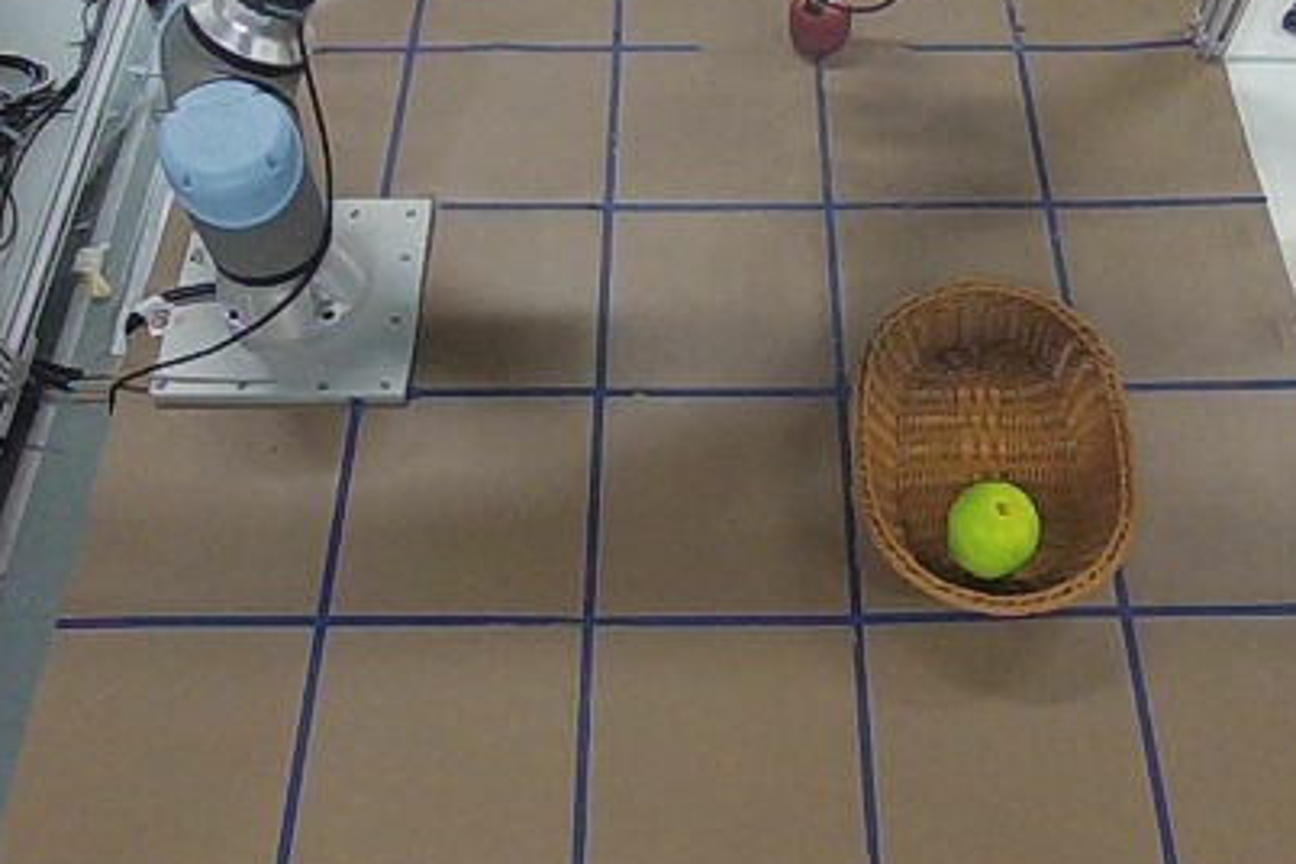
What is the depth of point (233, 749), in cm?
100.6
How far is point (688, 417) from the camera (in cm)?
116.7
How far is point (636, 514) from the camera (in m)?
1.116
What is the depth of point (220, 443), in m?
1.152
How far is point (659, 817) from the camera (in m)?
0.979
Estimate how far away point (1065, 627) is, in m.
1.055
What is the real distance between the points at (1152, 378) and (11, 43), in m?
2.290
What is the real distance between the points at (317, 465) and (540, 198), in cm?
38.3
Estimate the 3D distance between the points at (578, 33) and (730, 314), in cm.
45.7
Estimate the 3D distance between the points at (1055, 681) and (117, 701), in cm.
81.2
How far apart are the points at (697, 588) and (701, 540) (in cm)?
4.8
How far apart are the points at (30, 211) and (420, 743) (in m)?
1.660
